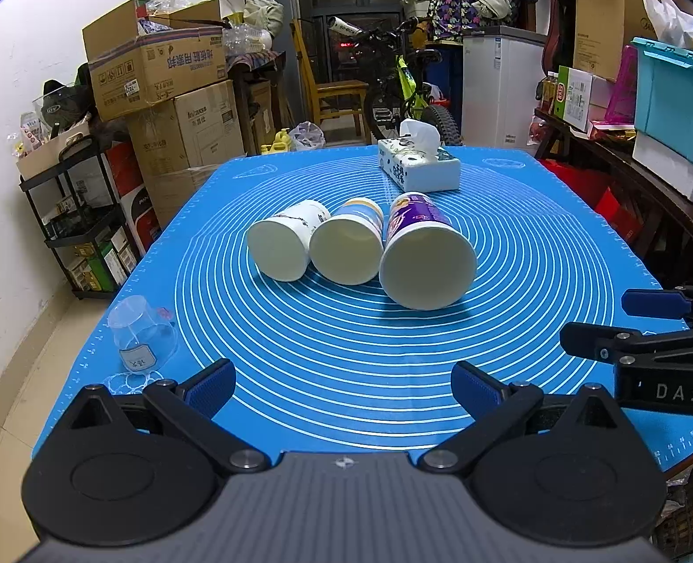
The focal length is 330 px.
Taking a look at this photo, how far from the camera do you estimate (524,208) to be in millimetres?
428

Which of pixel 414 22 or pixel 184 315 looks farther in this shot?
pixel 414 22

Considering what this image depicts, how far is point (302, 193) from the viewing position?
499mm

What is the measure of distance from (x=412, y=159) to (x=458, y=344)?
0.29 m

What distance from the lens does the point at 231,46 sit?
3.355ft

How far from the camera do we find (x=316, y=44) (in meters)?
2.37

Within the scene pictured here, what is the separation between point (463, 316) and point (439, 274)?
4.9 cm

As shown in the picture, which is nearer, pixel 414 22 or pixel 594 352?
pixel 594 352

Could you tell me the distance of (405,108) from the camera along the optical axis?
1152mm

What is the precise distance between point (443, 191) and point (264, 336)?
13.57 inches

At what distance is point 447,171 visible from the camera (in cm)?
45.1

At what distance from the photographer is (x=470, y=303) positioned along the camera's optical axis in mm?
292

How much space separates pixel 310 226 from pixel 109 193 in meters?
1.01

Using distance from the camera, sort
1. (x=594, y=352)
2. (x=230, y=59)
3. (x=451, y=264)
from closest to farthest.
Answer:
(x=594, y=352) < (x=451, y=264) < (x=230, y=59)

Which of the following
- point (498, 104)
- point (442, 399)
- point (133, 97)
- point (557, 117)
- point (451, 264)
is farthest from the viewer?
point (498, 104)

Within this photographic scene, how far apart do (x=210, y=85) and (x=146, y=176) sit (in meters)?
0.40

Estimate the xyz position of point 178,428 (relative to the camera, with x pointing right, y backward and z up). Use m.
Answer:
(-0.041, -0.068, -0.036)

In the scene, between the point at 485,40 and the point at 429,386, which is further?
the point at 485,40

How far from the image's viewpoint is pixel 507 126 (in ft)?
4.28

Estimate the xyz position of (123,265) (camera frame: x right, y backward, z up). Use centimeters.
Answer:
(-81.9, -101.6, 6.1)

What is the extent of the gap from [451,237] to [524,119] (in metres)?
1.44

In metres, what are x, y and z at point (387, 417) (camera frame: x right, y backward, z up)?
(0.028, -0.214, -0.094)

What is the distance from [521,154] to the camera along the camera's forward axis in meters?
0.62
